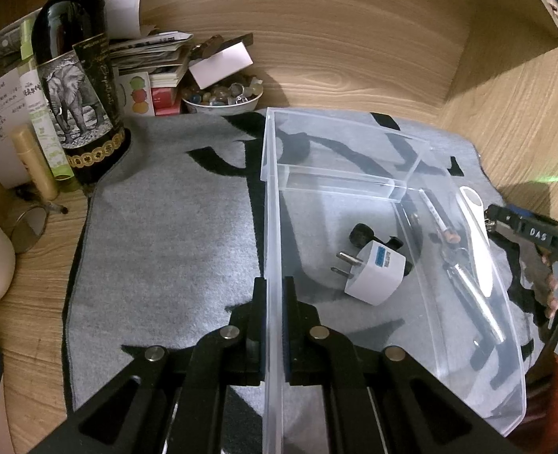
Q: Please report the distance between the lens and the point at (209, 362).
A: The depth is 0.063 metres.
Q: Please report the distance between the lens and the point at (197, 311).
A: The depth is 0.151 metres.
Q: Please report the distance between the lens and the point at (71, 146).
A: The depth is 0.144 metres.
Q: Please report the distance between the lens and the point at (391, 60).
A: The depth is 0.323 metres.
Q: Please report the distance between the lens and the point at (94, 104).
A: The depth is 0.136 metres.
